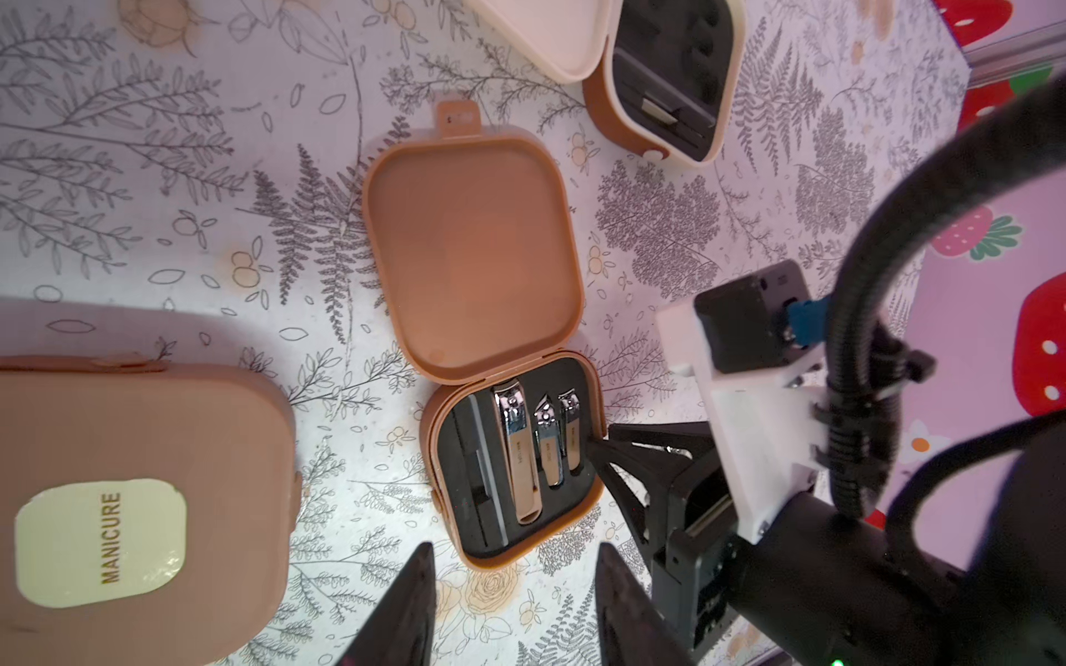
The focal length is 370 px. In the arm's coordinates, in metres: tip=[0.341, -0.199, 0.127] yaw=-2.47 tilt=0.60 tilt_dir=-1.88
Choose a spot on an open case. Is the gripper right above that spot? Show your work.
Open case: at (472, 254)
Spot straight below the gripper: (412, 421)
Gap right in the picture ≈ 0.032 m
Gap up in the picture ≈ 0.078 m
Picture right, in the arm's axes = (cos(yaw), sin(yaw)) = (cos(-2.47), sin(-2.47)) = (-0.783, -0.622)
Picture up, in the arm's axes = (-sin(yaw), cos(yaw)) = (0.622, -0.783)
Move = gap right × picture right + gap up × picture up = 0.032 × (-0.783, -0.622) + 0.078 × (0.622, -0.783) = (0.023, -0.081) m
Target = tip + move = (0.341, -0.199) + (0.023, -0.081) = (0.364, -0.280) m
Length of the move = √(0.023² + (-0.081)²) = 0.084 m
Lined up (within 0.02 m)? 0.084 ≥ 0.02, so no
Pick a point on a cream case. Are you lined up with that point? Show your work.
Cream case: at (548, 35)
Spot straight below the gripper: (412, 421)
Gap right in the picture ≈ 0.062 m
Gap up in the picture ≈ 0.170 m
Picture right, in the arm's axes = (cos(yaw), sin(yaw)) = (cos(-2.47), sin(-2.47)) = (-0.783, -0.622)
Picture up, in the arm's axes = (-sin(yaw), cos(yaw)) = (0.622, -0.783)
Move = gap right × picture right + gap up × picture up = 0.062 × (-0.783, -0.622) + 0.170 × (0.622, -0.783) = (0.057, -0.172) m
Target = tip + move = (0.341, -0.199) + (0.057, -0.172) = (0.398, -0.371) m
Length of the move = √(0.057² + (-0.172)²) = 0.181 m
Lined up (within 0.02 m)? 0.181 ≥ 0.02, so no
